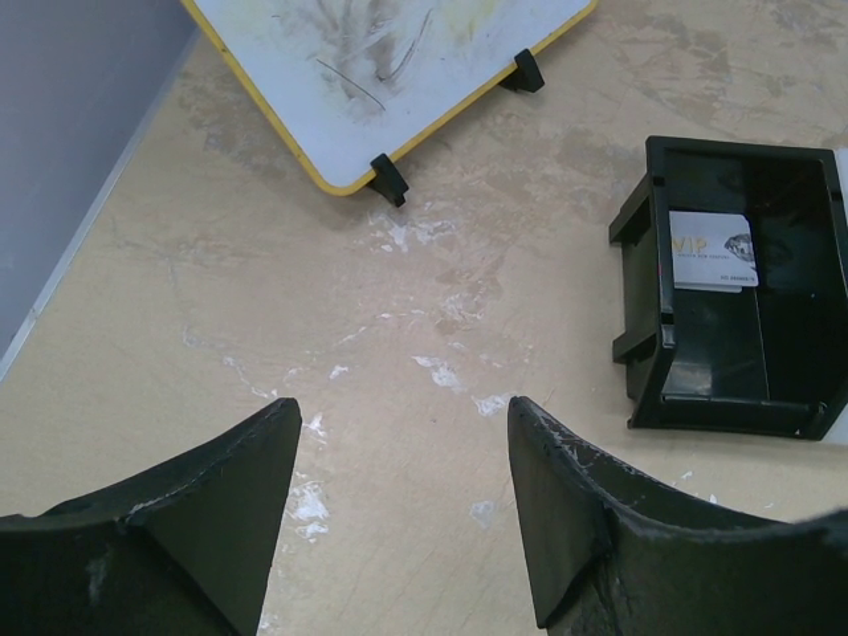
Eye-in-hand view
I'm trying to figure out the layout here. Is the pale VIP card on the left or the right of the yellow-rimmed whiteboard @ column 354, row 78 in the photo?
right
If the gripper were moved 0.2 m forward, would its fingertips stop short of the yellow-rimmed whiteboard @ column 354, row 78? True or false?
True
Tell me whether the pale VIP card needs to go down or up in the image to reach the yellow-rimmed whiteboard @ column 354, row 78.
up
